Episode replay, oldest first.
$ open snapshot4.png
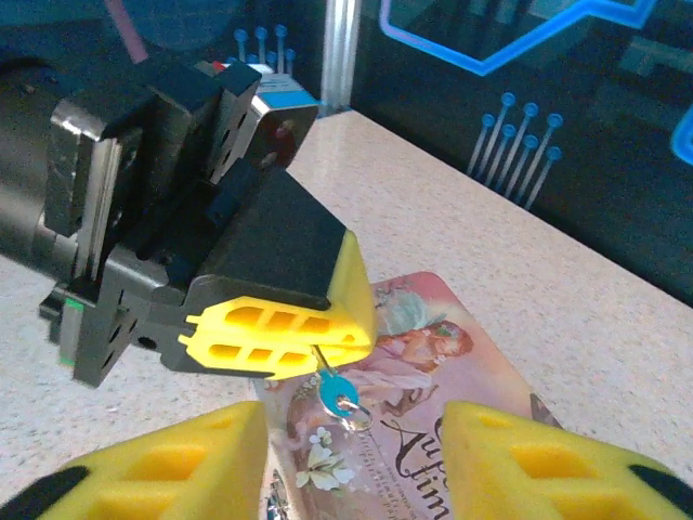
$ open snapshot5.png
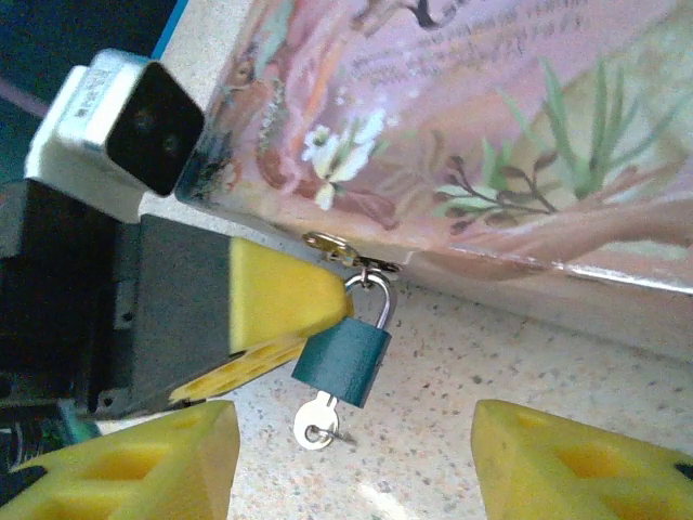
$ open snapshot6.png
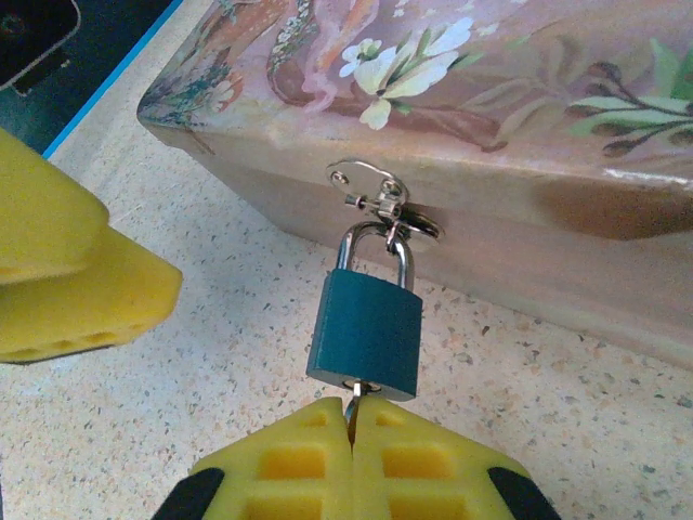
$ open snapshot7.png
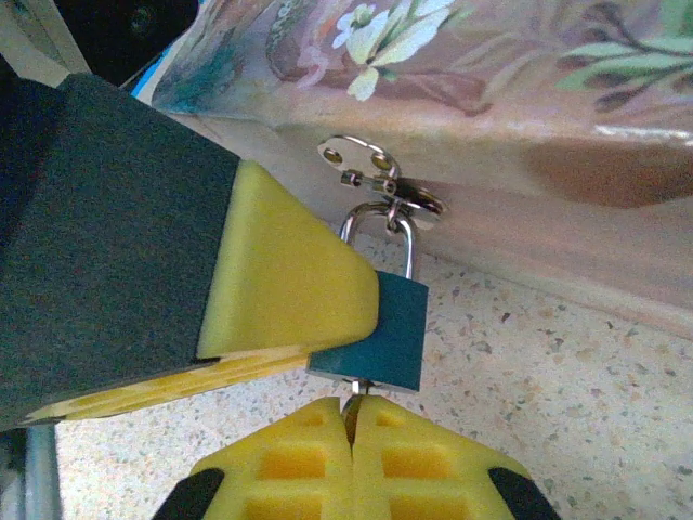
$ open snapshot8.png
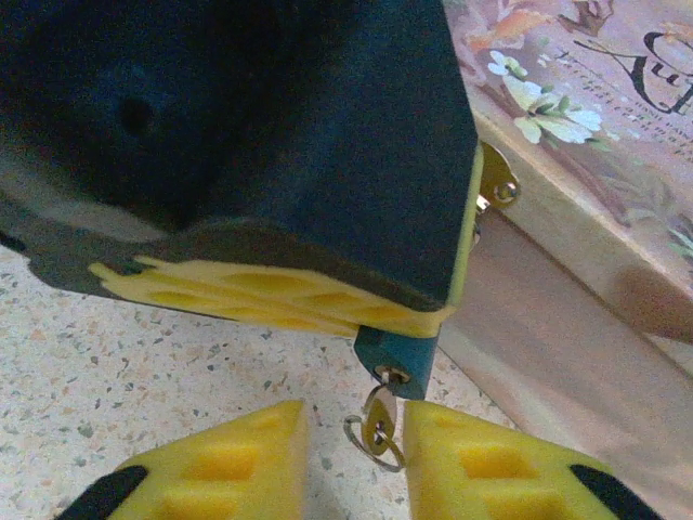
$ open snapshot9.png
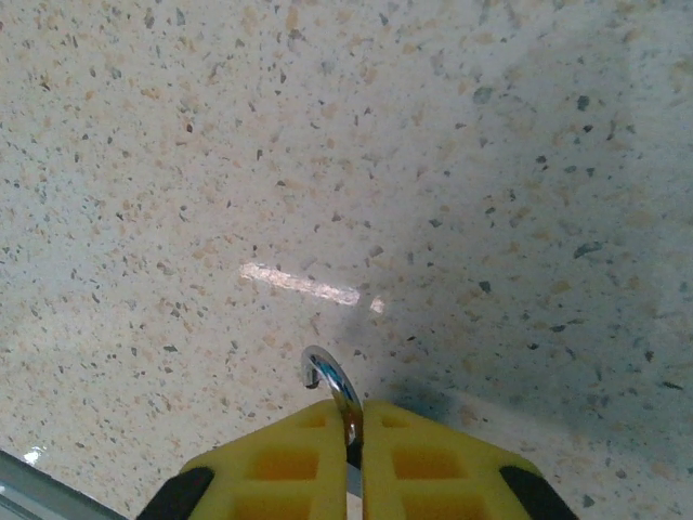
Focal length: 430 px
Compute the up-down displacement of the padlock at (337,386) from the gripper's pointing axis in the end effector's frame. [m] up by 0.009 m
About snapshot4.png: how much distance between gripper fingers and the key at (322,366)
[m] around 0.047 m
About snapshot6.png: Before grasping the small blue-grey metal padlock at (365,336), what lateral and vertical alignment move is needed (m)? right by 0.002 m, up by 0.018 m
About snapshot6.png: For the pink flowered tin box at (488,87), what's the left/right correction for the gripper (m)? right by 0.025 m
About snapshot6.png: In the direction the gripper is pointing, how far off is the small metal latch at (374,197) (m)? around 0.031 m
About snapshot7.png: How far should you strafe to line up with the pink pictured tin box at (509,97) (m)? right by 0.022 m
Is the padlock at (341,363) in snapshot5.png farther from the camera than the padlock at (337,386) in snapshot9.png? yes
